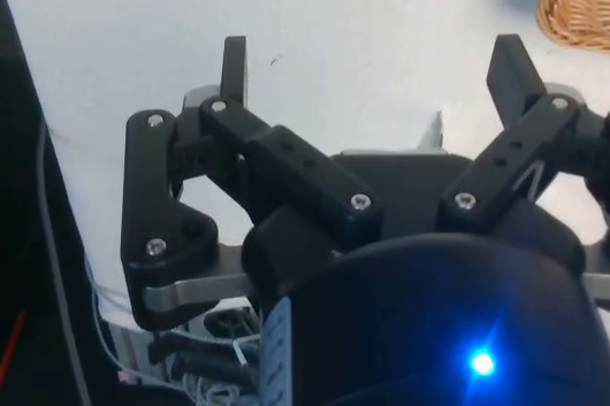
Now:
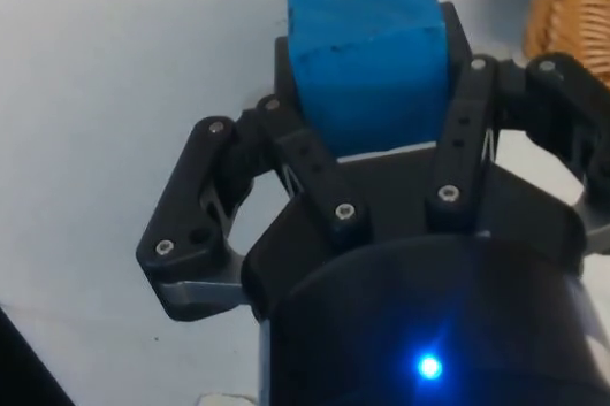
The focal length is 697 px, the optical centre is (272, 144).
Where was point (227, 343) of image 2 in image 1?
[236, 213]
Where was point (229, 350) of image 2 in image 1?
[236, 219]
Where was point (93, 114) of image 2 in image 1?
[198, 6]
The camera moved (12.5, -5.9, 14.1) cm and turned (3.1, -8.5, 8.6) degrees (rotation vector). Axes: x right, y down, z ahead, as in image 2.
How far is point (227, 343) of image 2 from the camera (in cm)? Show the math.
Match in image 1: (236, 213)
Lens distortion: small
With the camera's turn undone = (236, 213) rotated by (-3.1, 8.5, -8.6) degrees = (353, 249)
Disparity in x = 353 - 227 = 126 px
Pixels from centre = 353 - 272 = 81 px
Depth = (focal length * move right - pixels from centre * move ahead) / disparity = (697 * 12.5 - 81 * 14.1) / 126 = (8712.5 - 1142.1) / 126 = 7570.4 / 126 = 60.1 cm
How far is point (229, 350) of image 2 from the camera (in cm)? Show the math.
Match in image 1: (236, 219)
Lens distortion: small
With the camera's turn undone = (236, 219) rotated by (-3.1, 8.5, -8.6) degrees = (354, 255)
Disparity in x = 354 - 229 = 125 px
Pixels from centre = 354 - 272 = 82 px
Depth = (focal length * move right - pixels from centre * move ahead) / disparity = (697 * 12.5 - 82 * 14.1) / 125 = (8712.5 - 1156.2) / 125 = 7556.3 / 125 = 60.5 cm
